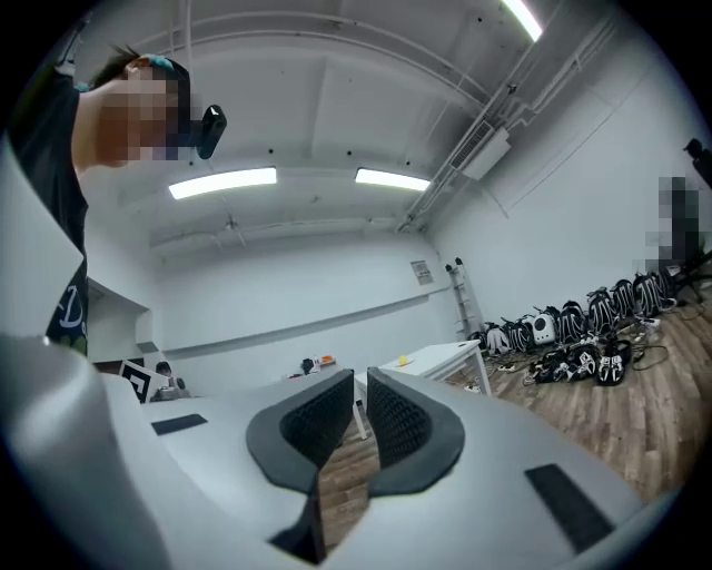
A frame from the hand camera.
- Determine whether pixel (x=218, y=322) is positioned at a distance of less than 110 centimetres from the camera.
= No
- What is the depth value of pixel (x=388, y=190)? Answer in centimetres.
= 289.5
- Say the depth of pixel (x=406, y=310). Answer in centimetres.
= 322.2
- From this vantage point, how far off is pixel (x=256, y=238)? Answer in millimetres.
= 2685
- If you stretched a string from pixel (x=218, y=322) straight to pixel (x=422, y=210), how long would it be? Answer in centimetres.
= 424.7
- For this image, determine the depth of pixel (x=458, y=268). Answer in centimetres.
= 333.3
